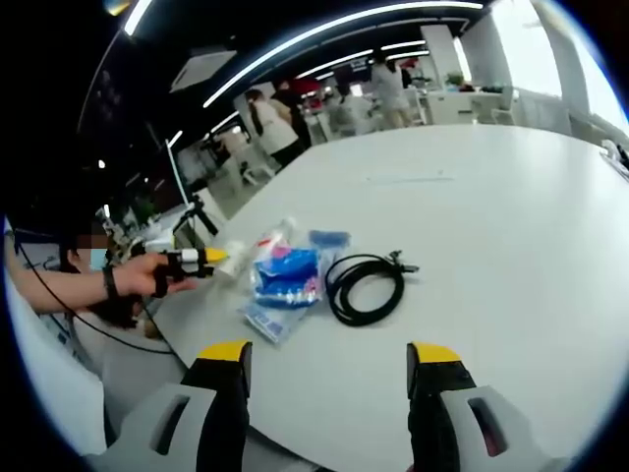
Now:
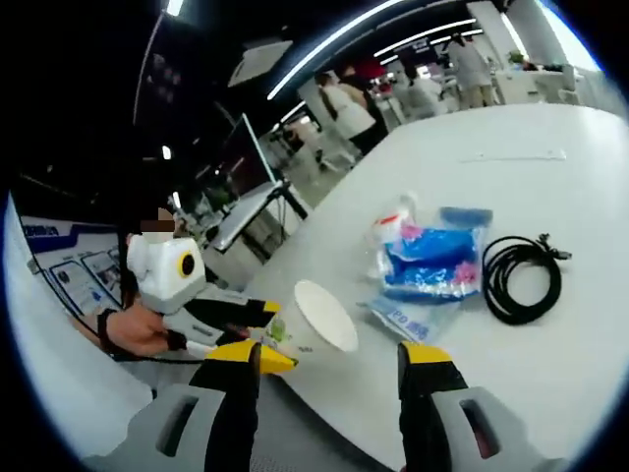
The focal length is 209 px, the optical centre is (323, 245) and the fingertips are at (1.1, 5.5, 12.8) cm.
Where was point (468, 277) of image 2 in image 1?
[314, 288]
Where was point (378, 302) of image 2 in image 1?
[250, 308]
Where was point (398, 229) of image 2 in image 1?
[269, 250]
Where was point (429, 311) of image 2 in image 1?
[285, 314]
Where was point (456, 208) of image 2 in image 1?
[320, 231]
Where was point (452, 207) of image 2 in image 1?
[317, 231]
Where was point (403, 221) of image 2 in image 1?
[276, 243]
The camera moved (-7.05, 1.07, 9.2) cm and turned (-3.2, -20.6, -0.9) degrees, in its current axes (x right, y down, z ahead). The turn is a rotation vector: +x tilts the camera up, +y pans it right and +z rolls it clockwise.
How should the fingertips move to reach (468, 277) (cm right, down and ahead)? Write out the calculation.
Match in image 1: (314, 288)
Lens distortion: too large to triangulate
Estimated depth ≈ 18.7 cm
Right of the camera ≈ 15.9 cm
Down from the camera ≈ 3.5 cm
From the fingertips = (right, down, depth) − fingertips = (15.9, 3.5, 18.7) − (1.1, 5.5, 12.8) = (14.8, -2.0, 5.9) cm
Between the fingers? no
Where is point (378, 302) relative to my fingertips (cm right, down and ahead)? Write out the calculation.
Match in image 1: (250, 308)
Lens distortion: too large to triangulate
Estimated depth ≈ 24.8 cm
Right of the camera ≈ 6.9 cm
Down from the camera ≈ 7.1 cm
From the fingertips = (right, down, depth) − fingertips = (6.9, 7.1, 24.8) − (1.1, 5.5, 12.8) = (5.8, 1.6, 12.0) cm
Between the fingers? no
